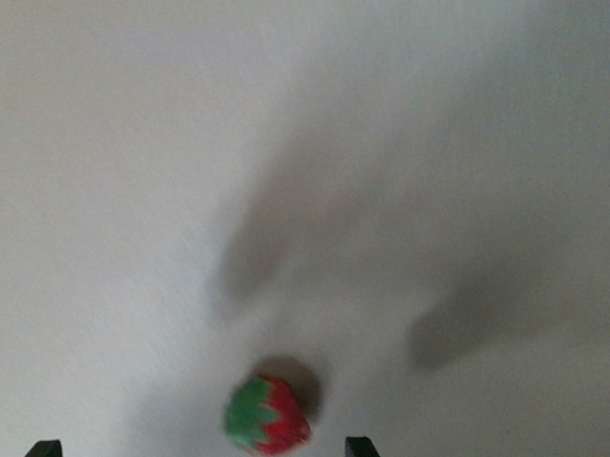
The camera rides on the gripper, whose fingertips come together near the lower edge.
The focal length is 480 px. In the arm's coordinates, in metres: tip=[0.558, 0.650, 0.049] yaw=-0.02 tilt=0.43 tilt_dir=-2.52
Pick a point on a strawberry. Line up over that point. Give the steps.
Strawberry: pixel (267, 424)
Where the gripper would land: (237, 389)
Offset right in the image ≈ 0.015 m
Offset up in the image ≈ -0.006 m
Image right, in the arm's axes = (cos(yaw), sin(yaw)) = (cos(-0.02), sin(-0.02)) = (1.000, -0.020)
Image up, in the arm's axes = (-sin(yaw), cos(yaw)) = (0.020, 1.000)
Move = offset right × image right + offset up × image up = 0.015 × (1.000, -0.020) + (-0.006) × (0.020, 1.000) = (0.015, -0.006) m
New position = tip + move = (0.558, 0.650) + (0.015, -0.006) = (0.573, 0.644) m
Length of the move = √(0.015² + (-0.006)²) = 0.016 m
Lined up before moving (within 0.02 m)? 0.016 < 0.02, so yes
